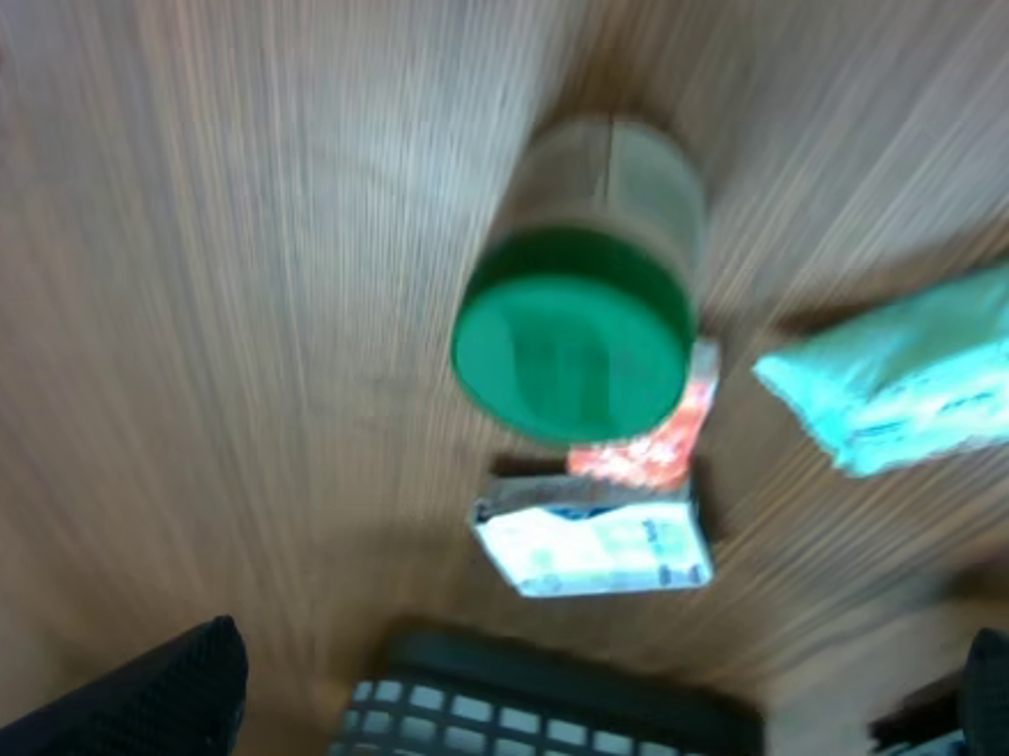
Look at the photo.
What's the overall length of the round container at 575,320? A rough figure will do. About 10cm.
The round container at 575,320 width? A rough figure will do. About 6cm.
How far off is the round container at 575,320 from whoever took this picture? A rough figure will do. About 19cm.
